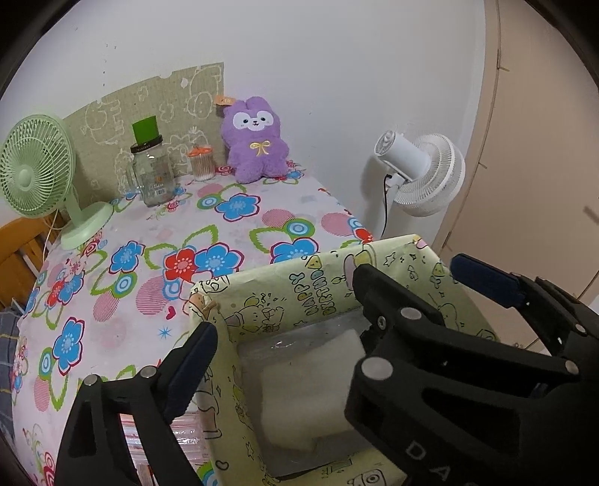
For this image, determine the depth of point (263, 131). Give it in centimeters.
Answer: Looks like 42.9 cm.
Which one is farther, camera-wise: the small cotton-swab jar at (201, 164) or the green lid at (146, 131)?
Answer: The small cotton-swab jar lies farther out.
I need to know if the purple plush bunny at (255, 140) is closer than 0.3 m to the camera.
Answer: No
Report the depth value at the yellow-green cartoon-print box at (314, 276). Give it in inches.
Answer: It's about 6.7 in away.
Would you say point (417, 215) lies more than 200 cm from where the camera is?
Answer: No
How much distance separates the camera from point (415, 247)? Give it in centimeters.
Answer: I'd estimate 18.8 cm.
